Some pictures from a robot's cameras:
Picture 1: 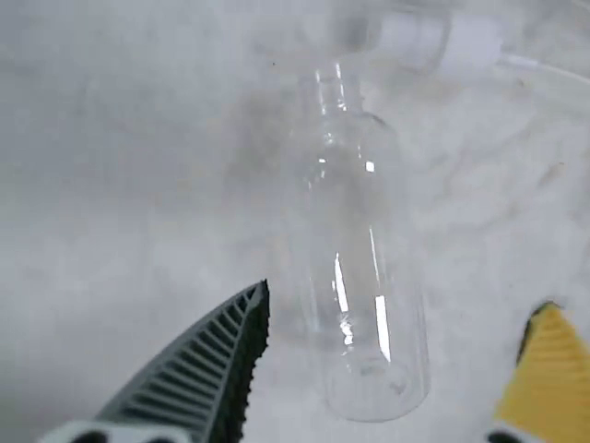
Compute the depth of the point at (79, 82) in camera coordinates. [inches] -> It's 5.7 inches away.
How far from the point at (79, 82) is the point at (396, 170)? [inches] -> Approximately 4.7 inches.
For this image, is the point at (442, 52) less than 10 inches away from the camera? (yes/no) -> yes
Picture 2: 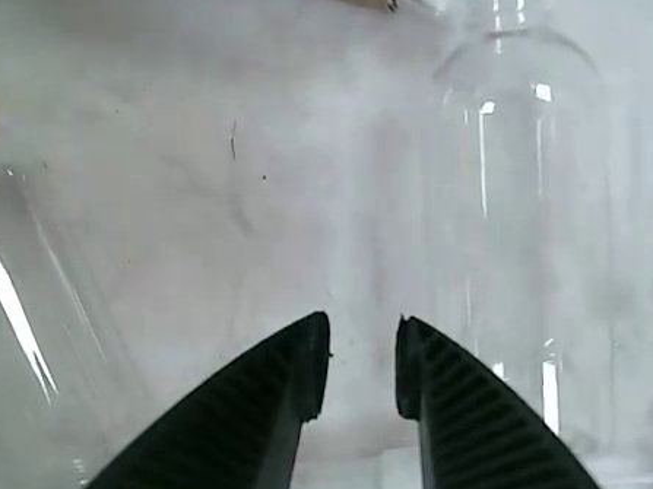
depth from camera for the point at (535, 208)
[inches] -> Maybe 7.0 inches.
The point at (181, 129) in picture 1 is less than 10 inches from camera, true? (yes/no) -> yes
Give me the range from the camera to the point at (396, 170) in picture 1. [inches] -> 6.3 inches.
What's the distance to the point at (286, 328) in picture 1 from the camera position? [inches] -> Approximately 6.8 inches.
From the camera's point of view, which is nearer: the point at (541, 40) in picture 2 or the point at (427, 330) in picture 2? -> Should be the point at (427, 330) in picture 2.
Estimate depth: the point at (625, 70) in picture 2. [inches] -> I'd say 6.9 inches.
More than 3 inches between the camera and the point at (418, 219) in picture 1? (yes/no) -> yes
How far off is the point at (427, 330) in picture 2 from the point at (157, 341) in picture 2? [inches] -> Roughly 3.6 inches.
